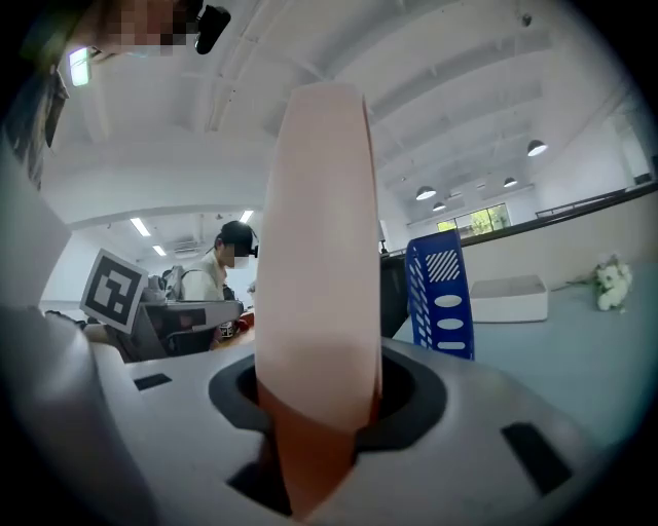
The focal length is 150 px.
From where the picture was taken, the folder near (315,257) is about 2.5 in away.
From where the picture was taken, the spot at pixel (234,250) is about 29.9 in away.
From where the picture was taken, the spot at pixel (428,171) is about 143.8 in away.
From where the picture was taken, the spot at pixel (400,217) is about 205.4 in away.
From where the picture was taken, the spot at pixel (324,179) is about 2.7 in away.
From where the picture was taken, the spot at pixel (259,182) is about 86.0 in away.
